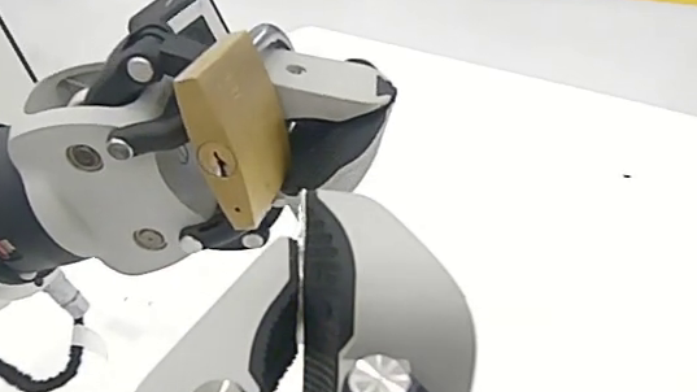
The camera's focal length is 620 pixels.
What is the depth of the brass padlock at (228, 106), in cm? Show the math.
Physical span ≈ 5.2 cm
Opposite edges: (206, 52), (270, 207)
Span in pixels = √((270 − 206)² + (207 − 52)²) = 168 px
Distance = focal length × physical span / span in pixels = 620 × 5.2 / 168 = 19.2 cm
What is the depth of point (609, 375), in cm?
29.9
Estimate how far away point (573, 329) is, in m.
0.325
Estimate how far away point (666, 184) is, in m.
0.372
